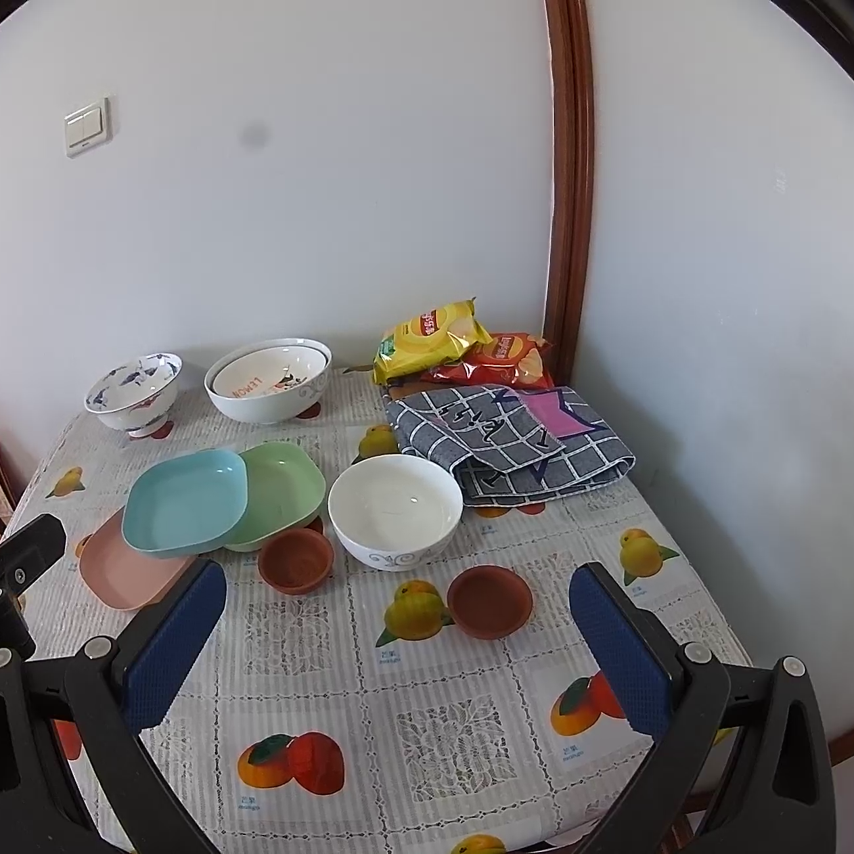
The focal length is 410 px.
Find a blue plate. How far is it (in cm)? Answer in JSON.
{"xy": [187, 502], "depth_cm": 40.2}
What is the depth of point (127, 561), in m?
0.365
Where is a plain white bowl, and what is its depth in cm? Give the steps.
Pixel: (395, 508)
Opposite edges: (338, 536), (456, 483)
Apparent span = sqrt((456 - 338)^2 + (536 - 483)^2) = 129 px
True span: about 12.2 cm
Distance from the camera = focal length * true span / apparent span = 410 * 12.2 / 129 = 38.8 cm
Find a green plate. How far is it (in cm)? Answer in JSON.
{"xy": [286, 485], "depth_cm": 46.7}
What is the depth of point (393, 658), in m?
0.303
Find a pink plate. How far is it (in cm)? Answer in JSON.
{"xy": [129, 579], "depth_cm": 35.0}
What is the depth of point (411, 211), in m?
0.587
